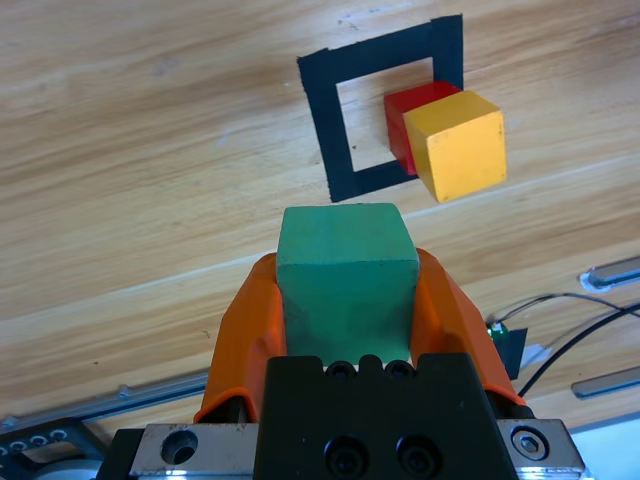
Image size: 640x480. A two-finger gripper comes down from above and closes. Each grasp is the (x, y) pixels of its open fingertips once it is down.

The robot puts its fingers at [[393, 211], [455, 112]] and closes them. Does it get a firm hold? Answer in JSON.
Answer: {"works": false, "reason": "finger_hits_object"}

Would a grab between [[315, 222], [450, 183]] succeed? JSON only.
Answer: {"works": false, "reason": "finger_hits_object"}

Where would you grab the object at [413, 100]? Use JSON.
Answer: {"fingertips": [[416, 190], [475, 79]]}

